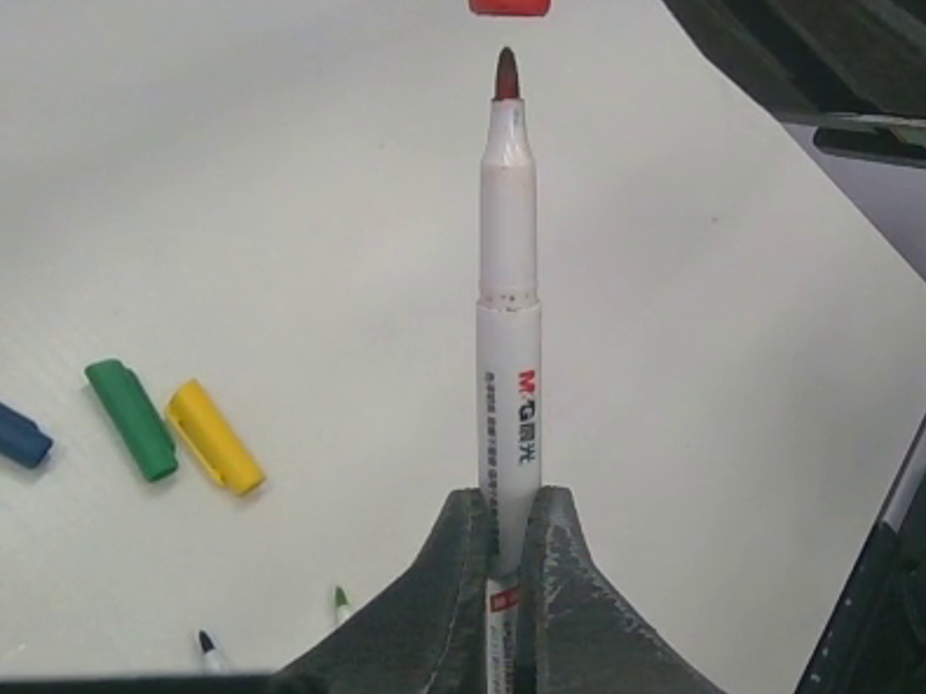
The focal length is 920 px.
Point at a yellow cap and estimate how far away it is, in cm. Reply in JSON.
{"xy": [195, 418], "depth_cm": 29.9}
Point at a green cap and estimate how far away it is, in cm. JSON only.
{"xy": [118, 388], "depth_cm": 28.9}
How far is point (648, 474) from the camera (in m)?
0.40
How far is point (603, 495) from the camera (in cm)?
38.3
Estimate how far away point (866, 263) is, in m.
0.59
